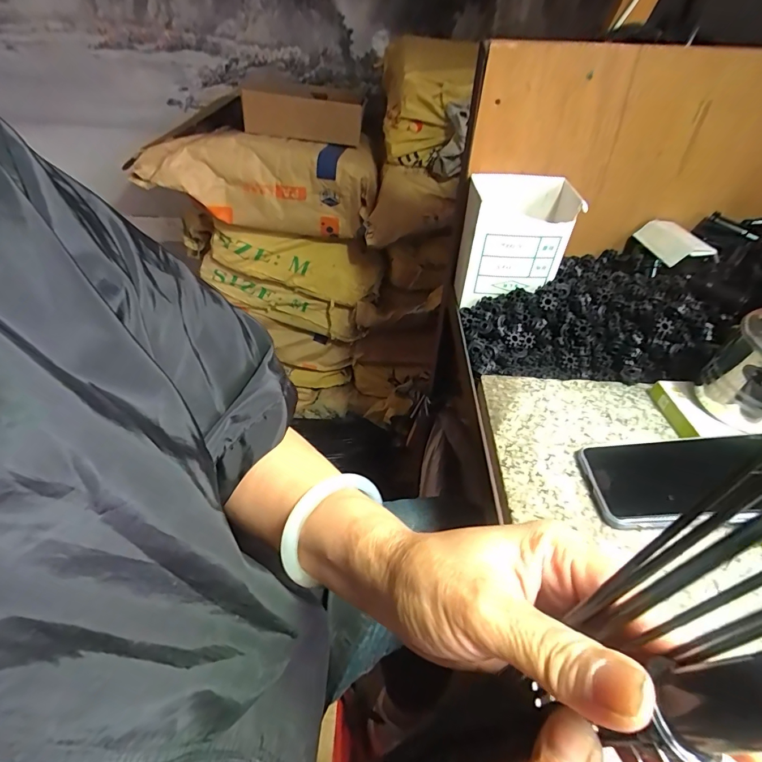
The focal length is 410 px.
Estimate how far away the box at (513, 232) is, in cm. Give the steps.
Edges: (473, 174), (473, 305)
True size ≈ 16.8 cm
Apparent size = 305 - 174 = 131 px
Depth = focal length × true size / apparent size = 410 × 16.8 / 131 = 52.6 cm
